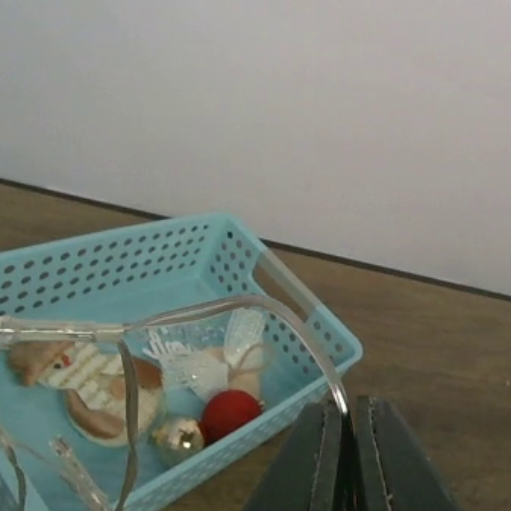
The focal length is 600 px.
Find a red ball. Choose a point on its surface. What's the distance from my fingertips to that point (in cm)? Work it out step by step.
Where the fingertips would meet: at (349, 435), depth ≈ 9.5 cm
Red ball: at (229, 410), depth ≈ 46.2 cm
Forward = object depth - fingertip depth = 46.2 - 9.5 = 36.7 cm
Right of the fingertips ≈ -9.1 cm
Down from the fingertips ≈ 11.4 cm
Total distance = sqrt(forward^2 + right^2 + down^2) = sqrt(36.7^2 + (-9.1)^2 + 11.4^2) = 39.5 cm
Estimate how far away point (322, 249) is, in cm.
81.9
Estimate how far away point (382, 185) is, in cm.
77.4
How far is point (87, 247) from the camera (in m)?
0.49
